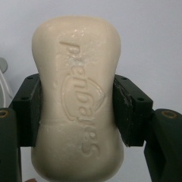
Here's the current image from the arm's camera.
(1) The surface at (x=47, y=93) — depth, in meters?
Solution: ~0.078 m
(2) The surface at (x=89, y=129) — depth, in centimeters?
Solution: ~7.5 cm
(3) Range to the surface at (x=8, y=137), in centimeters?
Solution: ~5.2 cm
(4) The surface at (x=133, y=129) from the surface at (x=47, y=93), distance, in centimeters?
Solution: ~4.2 cm
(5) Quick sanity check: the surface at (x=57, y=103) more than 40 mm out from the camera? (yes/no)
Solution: Yes
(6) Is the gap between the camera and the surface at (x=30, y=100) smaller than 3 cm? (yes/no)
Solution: No
